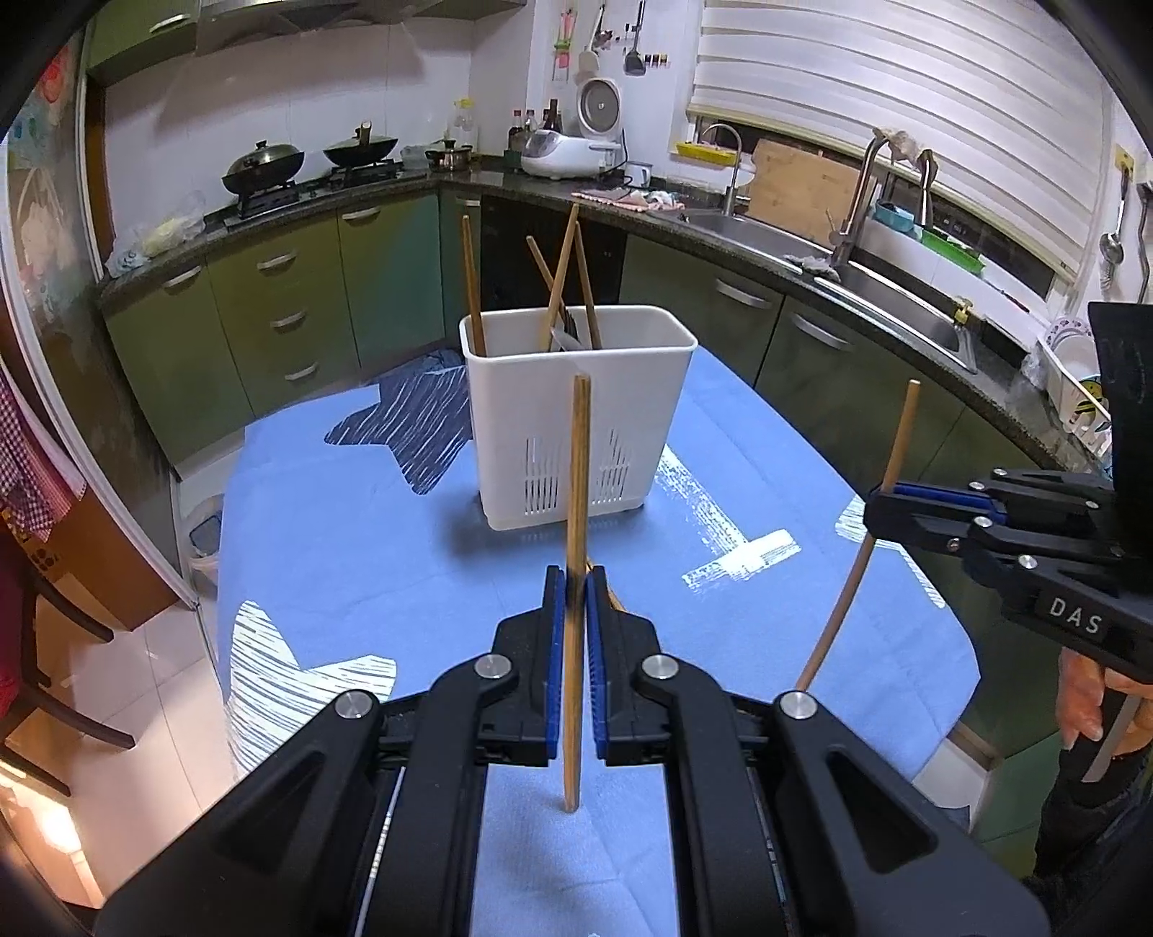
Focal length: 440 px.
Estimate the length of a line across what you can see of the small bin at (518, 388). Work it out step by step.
True size ≈ 13.5 cm
Opposite edges: (472, 423), (678, 397)
Size in pixels = √((678 - 472)² + (423 - 397)²) = 208 px
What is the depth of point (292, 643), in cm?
25.4
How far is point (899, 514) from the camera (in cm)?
13.1
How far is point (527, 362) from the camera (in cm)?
23.5
